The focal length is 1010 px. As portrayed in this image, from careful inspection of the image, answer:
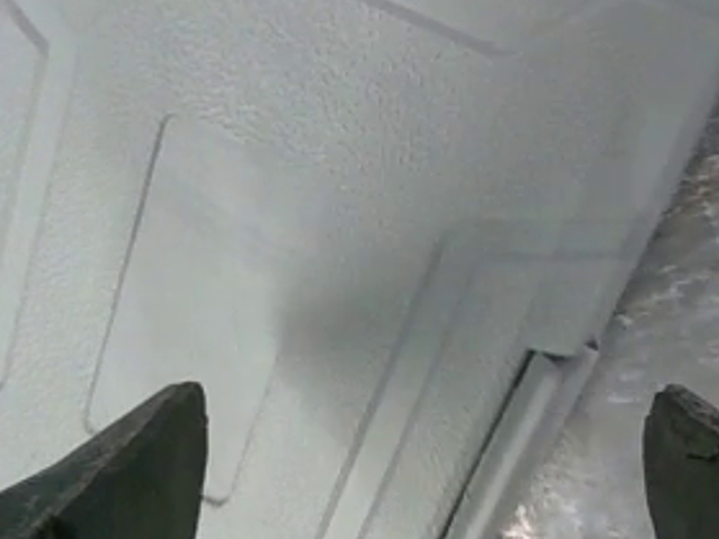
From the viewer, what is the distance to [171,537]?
13.1 centimetres

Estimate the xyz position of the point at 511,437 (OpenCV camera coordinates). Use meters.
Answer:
(0.024, 0.027, 0.159)

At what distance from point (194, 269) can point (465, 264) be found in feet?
0.155

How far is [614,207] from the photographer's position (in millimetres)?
145

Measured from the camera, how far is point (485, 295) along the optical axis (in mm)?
154

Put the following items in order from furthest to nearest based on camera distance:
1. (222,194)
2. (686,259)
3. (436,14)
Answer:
(686,259) > (222,194) > (436,14)

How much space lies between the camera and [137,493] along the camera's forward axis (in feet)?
0.381

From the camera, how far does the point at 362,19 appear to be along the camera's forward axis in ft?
0.489

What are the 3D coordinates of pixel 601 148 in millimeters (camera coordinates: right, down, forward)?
(35, -17, 143)

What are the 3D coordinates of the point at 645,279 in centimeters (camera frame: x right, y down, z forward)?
(5.5, 0.2, 19.0)

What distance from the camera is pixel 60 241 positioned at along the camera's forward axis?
181mm

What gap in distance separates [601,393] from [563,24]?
0.086 m

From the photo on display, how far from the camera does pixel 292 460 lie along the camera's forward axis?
0.569 ft

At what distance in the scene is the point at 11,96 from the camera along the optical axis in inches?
6.99

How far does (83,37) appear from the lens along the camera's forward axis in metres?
0.169

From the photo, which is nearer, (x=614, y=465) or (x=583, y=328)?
(x=583, y=328)

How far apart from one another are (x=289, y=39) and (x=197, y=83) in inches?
0.70

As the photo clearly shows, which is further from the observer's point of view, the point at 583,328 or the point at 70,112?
the point at 70,112

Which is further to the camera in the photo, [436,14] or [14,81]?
[14,81]

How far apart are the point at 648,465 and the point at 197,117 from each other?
0.088 meters

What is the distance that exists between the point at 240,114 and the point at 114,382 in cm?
5.7

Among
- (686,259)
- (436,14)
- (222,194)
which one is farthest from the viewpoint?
(686,259)
